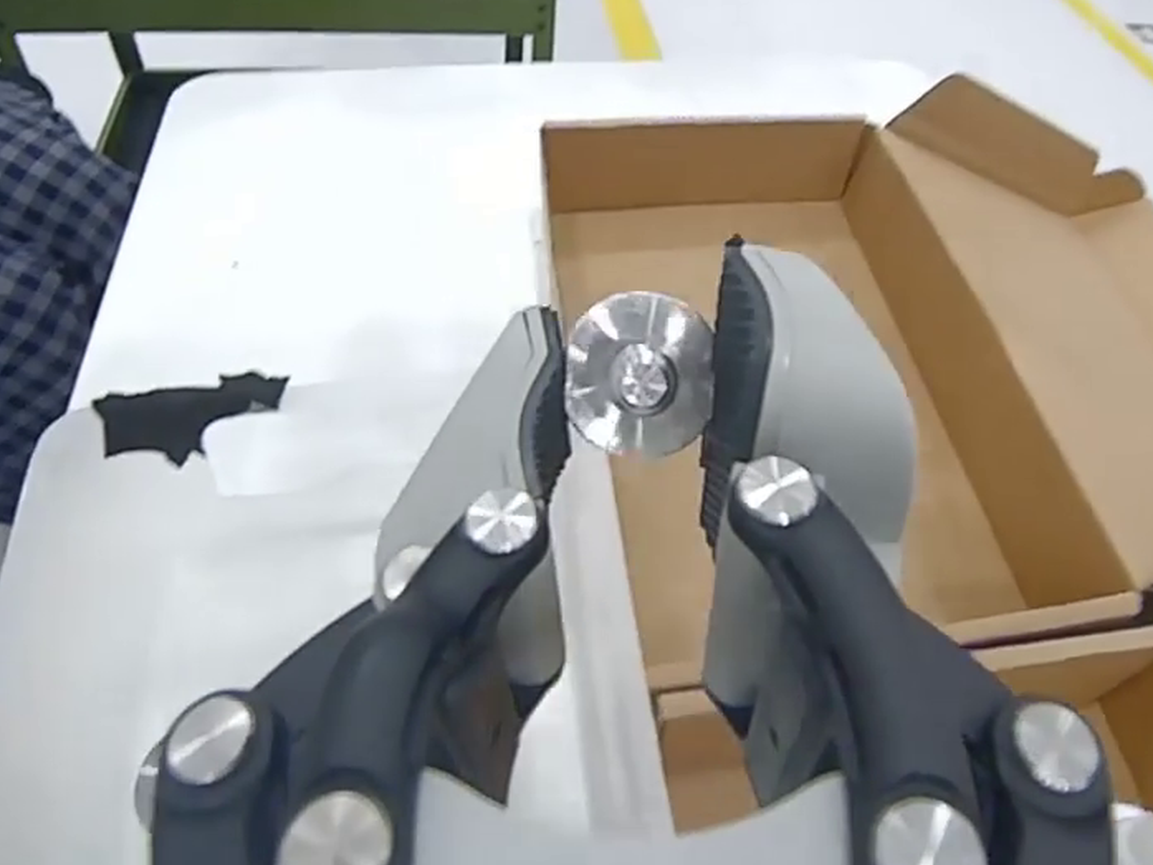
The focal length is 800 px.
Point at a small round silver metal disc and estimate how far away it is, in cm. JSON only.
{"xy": [639, 377], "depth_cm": 13.1}
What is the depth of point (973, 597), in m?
0.374
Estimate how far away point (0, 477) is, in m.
0.576
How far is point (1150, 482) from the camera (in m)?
0.378
